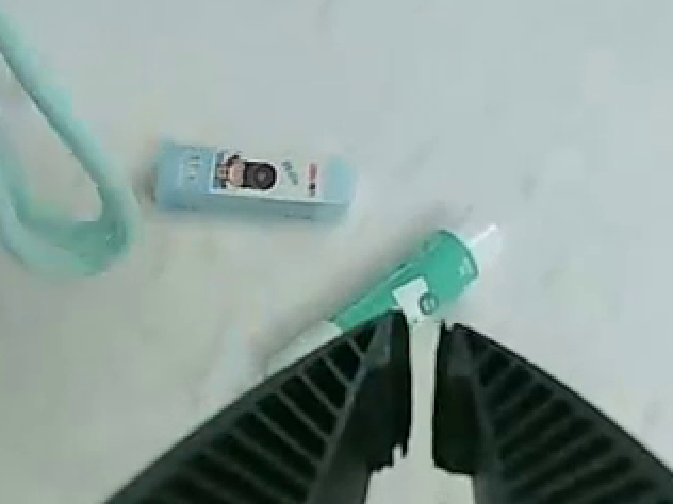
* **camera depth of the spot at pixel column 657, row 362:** 33 centimeters.
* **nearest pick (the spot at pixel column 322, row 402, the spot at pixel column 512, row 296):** The spot at pixel column 322, row 402.
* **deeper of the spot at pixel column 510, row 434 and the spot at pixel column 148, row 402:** The spot at pixel column 148, row 402.
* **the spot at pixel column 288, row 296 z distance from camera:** 32 centimeters.
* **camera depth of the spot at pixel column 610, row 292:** 34 centimeters.
